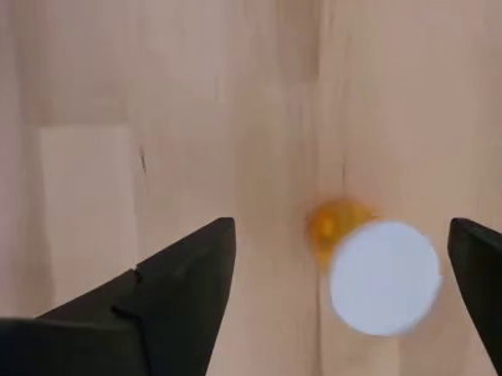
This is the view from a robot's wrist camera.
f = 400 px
the white cap depth	15.4 centimeters
the white cap width estimate	4.4 centimeters
